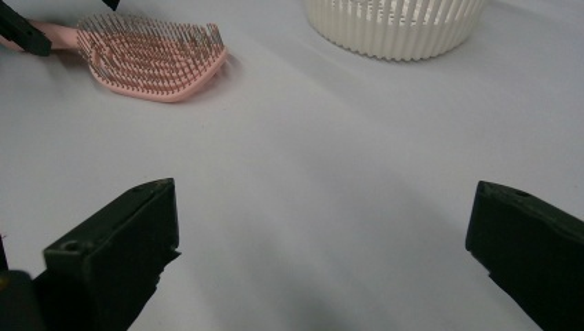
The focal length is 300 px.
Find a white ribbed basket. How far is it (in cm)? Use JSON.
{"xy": [407, 31], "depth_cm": 21.2}
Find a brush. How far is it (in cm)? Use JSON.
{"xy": [153, 58], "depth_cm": 24.5}
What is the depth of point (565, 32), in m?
0.243
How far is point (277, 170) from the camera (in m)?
0.186
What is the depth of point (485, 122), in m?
0.195
